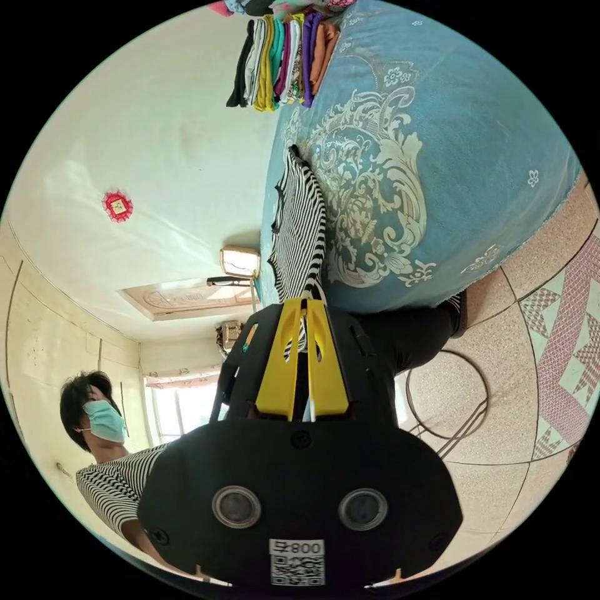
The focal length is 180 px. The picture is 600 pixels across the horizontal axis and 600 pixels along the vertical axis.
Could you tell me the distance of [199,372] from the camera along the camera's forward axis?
9.076ft

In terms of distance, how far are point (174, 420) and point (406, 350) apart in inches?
166.25

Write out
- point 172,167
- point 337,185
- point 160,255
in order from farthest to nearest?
point 160,255
point 172,167
point 337,185

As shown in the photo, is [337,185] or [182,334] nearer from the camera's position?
[337,185]

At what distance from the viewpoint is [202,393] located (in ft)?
9.328

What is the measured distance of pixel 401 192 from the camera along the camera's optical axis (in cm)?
13.4

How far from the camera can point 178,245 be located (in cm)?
109.8

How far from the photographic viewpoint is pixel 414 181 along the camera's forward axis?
11.7 cm

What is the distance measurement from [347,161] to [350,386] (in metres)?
0.285

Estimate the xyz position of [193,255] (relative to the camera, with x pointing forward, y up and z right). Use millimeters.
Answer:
(1241, 389, -867)

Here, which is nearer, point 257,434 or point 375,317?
point 257,434

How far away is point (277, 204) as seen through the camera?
2.128 ft

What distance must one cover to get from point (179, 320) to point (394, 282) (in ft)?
9.178

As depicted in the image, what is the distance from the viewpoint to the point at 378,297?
9.45 inches

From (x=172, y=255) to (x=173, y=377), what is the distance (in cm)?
264.1

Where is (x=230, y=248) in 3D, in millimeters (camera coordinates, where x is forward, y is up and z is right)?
(1228, 419, -528)

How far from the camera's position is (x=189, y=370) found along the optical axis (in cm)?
273.8

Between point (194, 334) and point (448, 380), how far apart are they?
11.319 ft

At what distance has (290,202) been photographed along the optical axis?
19.30 inches

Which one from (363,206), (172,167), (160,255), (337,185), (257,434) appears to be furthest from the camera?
(160,255)

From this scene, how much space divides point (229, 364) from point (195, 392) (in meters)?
3.821

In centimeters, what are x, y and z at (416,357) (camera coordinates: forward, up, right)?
(27.3, -9.8, 21.5)

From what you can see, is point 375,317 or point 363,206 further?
point 375,317
